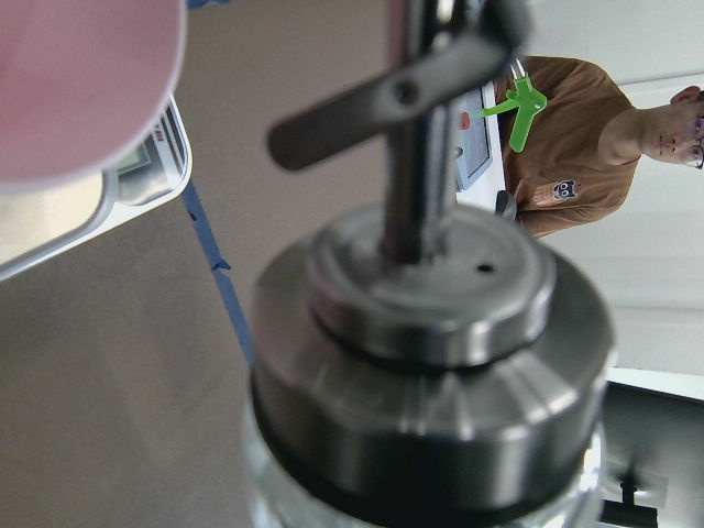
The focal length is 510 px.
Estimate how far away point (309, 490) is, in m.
0.13
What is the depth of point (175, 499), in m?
0.25
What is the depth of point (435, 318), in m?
0.12
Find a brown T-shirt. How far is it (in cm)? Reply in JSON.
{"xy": [563, 187], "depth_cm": 141.8}
